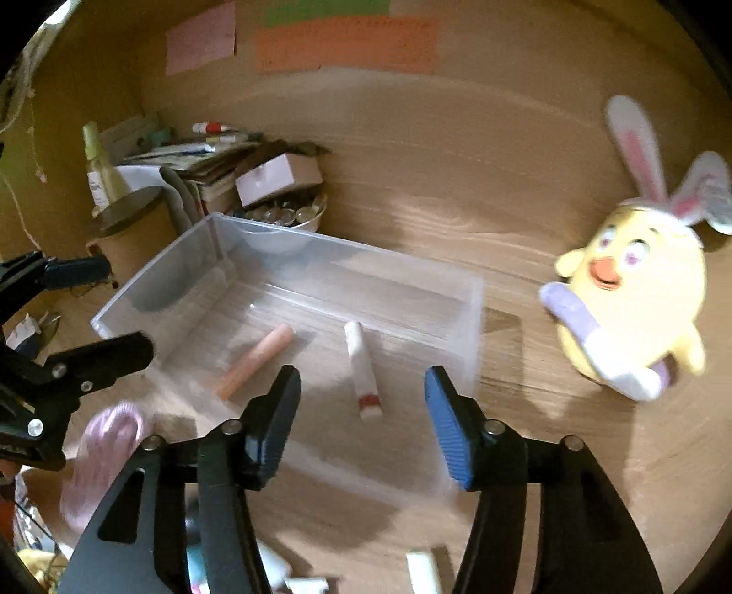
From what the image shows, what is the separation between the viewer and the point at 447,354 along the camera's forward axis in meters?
0.235

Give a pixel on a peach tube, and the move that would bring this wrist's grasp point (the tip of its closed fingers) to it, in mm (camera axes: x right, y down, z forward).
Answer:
[256,361], offset (-84, 10, 86)

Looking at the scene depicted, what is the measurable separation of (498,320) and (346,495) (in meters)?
0.219

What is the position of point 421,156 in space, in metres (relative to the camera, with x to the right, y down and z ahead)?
(0.065, -0.157, 0.268)

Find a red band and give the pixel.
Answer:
(369, 401)

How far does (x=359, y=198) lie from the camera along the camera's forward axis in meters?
0.325

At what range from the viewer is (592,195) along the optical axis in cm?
21.3

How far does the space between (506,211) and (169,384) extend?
38.1cm

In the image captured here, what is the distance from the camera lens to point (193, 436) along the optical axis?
0.570 feet

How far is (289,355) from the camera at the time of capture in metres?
0.232

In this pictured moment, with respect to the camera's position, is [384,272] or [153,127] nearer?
[384,272]

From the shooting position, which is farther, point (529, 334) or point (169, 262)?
point (529, 334)

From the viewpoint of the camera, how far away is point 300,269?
0.261 meters

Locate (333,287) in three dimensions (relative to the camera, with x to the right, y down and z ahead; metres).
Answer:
(-0.025, -0.016, 0.263)

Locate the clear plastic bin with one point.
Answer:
(151, 279)

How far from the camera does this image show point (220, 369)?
21.8 cm

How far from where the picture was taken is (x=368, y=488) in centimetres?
15.9

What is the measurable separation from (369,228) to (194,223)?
0.706 feet

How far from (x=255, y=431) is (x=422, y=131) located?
29.4 centimetres

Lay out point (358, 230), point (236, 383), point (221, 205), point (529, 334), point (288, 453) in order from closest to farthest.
point (288, 453) < point (236, 383) < point (529, 334) < point (221, 205) < point (358, 230)
